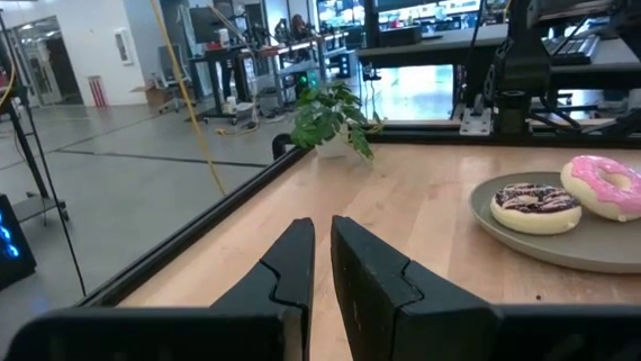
- Relative to the hand, does the brown drizzled donut seen at (534, 205) fall on the left or right?
- right
- In which direction and by how much should the end effector translate sideways to align with the pink-iced donut seen at (607, 183)?
- 34.2 cm right
- Depth to the pink-iced donut seen at (607, 183), please.
- 39.3 cm
- At what distance from the camera does the brown drizzled donut seen at (534, 205) appear?
- 39.1 cm
